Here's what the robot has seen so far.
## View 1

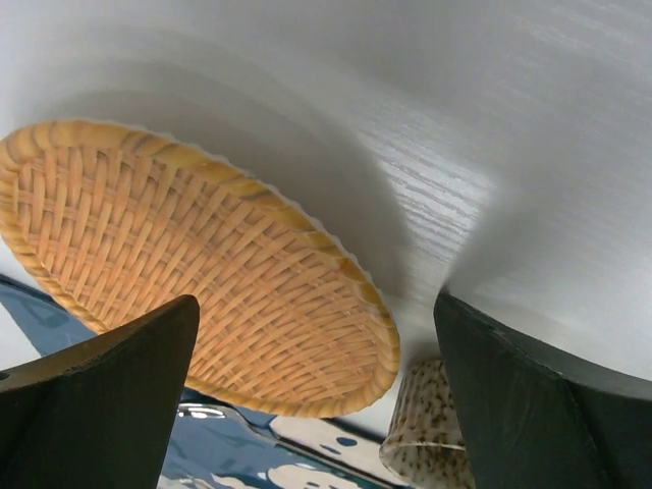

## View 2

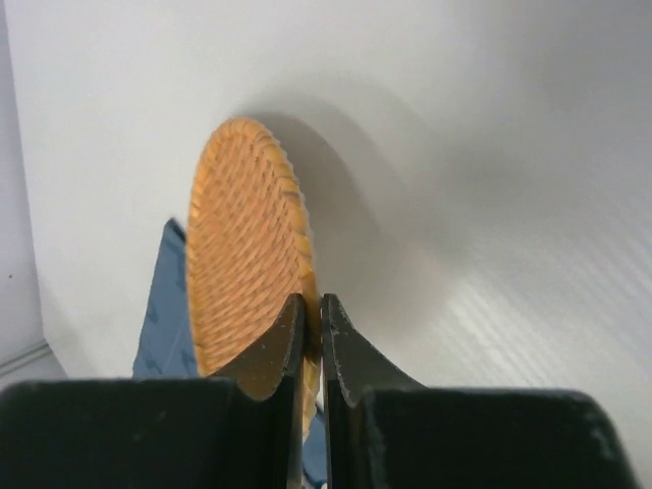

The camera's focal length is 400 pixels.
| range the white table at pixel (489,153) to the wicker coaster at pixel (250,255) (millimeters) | 123 |
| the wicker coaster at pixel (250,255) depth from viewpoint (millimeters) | 206 |
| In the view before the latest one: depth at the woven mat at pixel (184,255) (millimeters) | 163 |
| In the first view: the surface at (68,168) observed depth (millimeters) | 133 |
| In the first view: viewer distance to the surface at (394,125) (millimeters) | 106 |
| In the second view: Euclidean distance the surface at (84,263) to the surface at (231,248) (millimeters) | 384 |
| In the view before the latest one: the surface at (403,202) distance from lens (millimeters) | 122 |
